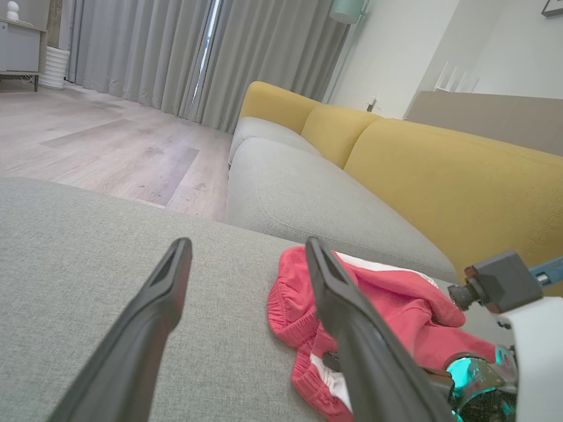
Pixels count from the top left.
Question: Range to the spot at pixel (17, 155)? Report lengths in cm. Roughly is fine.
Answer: ~111 cm

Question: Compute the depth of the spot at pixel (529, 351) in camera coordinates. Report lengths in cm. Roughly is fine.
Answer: ~14 cm

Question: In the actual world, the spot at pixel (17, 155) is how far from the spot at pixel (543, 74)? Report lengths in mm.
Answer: ~2378 mm

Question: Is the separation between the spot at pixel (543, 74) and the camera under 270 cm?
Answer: yes

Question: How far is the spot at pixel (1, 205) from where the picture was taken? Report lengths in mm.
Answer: ~272 mm

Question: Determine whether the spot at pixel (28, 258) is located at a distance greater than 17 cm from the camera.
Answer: yes

